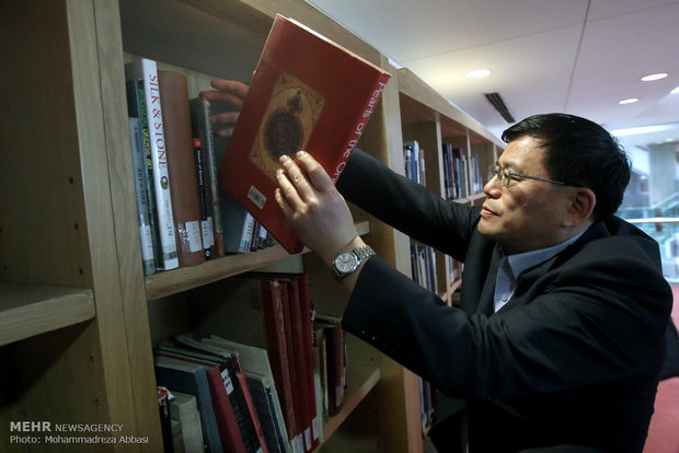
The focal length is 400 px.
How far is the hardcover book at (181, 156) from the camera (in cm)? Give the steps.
Opposite edges: (171, 71), (192, 265)
Real size ≈ 29.4 cm
Size in the image = √((192 - 171)² + (265 - 71)²) = 195 px
Distance = focal length · real size / size in the image = 400 · 29.4 / 195 = 60.3 cm
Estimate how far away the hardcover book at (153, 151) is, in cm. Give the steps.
Opposite edges: (139, 59), (163, 270)
Real size ≈ 30.2 cm
Size in the image = √((163 - 139)² + (270 - 59)²) = 212 px
Distance = focal length · real size / size in the image = 400 · 30.2 / 212 = 57.0 cm
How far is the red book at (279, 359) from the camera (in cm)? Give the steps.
Opposite edges: (276, 279), (290, 439)
Real size ≈ 32.0 cm
Size in the image = √((290 - 276)² + (439 - 279)²) = 161 px
Distance = focal length · real size / size in the image = 400 · 32.0 / 161 = 79.5 cm
